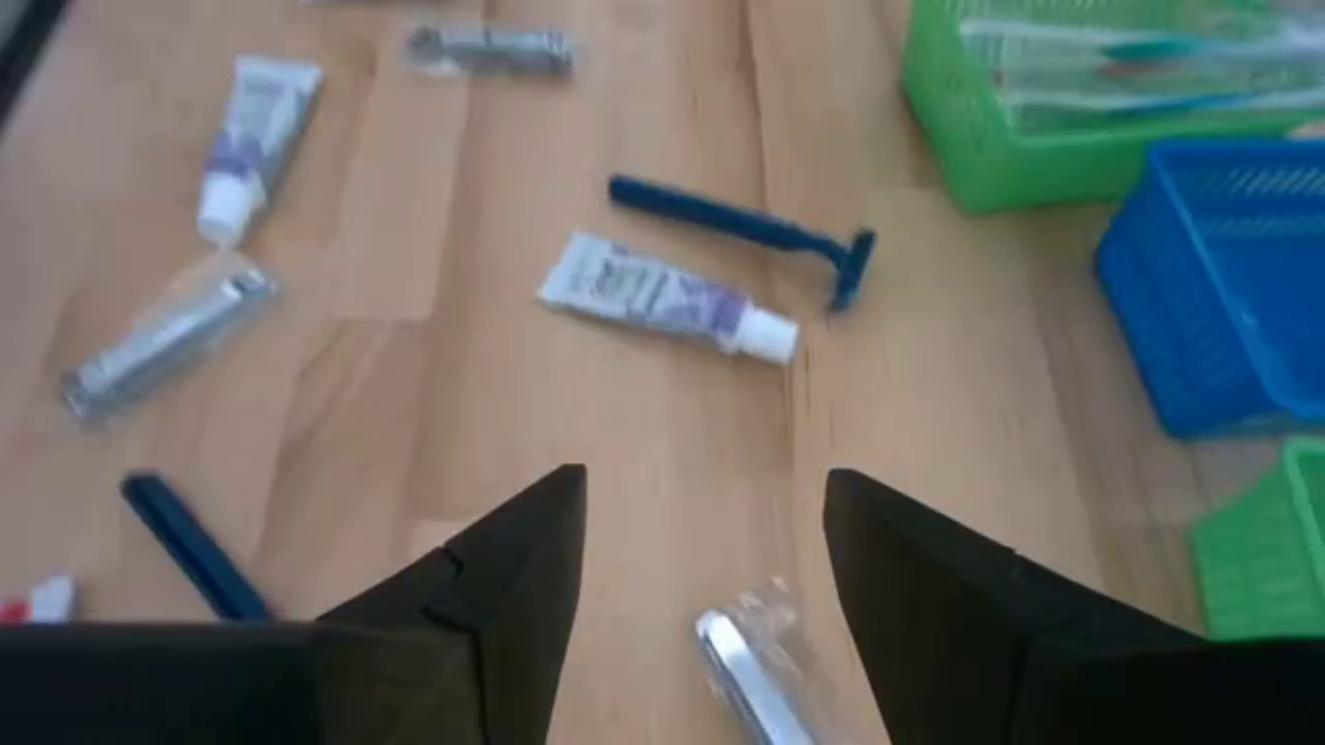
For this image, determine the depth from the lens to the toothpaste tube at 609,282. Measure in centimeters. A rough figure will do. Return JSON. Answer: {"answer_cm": 26}
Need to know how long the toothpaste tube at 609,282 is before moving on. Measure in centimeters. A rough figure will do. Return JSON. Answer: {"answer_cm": 10}
